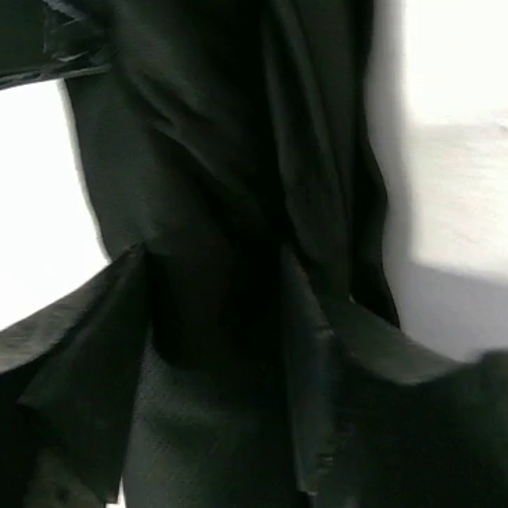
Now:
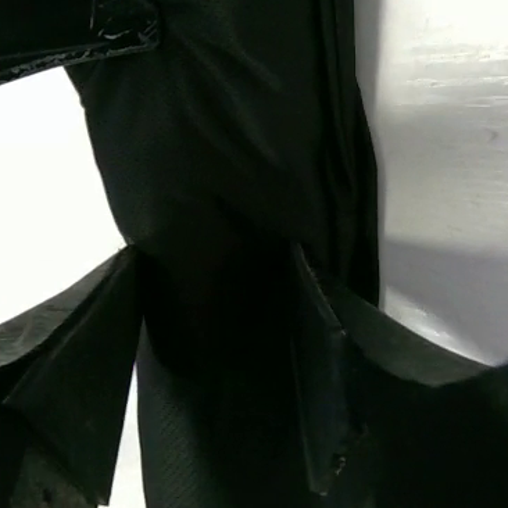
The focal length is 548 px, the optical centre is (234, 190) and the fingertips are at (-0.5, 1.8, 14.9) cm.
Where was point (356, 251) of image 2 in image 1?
[354, 257]
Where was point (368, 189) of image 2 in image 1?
[377, 195]
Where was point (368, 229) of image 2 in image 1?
[371, 235]
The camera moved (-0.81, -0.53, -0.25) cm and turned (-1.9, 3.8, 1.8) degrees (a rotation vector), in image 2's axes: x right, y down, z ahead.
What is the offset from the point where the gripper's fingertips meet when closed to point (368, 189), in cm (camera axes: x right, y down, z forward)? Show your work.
In image 1: (377, 195)
Lens distortion: small
With the camera's turn undone = (377, 195) rotated by (1.9, -3.8, -1.8) degrees = (339, 173)
Disparity in x = 339 - 368 = -29 px
Pixels from centre = 339 - 234 = 105 px
Depth = (focal length × move right - pixels from centre × move ahead) / disparity = (548 × (-0.81) - 105 × (-0.25)) / (-29) = (-443.88 - (-26.25)) / (-29) = -417.63 / (-29) = 14.4 cm
Right of the camera = (x - centre x) × depth / focal length = (368 - 234) × 14.4 / 548 = 3.5 cm
Down from the camera = (y - centre y) × depth / focal length = (189 - 190) × 14.4 / 548 = 0.0 cm
Offset = (right, down, depth) - fingertips = (3.5, 0.0, 14.4) - (-0.5, 1.8, 14.9) = (4.0, -1.8, -0.5) cm
Would the fingertips close on that exact spot? maybe
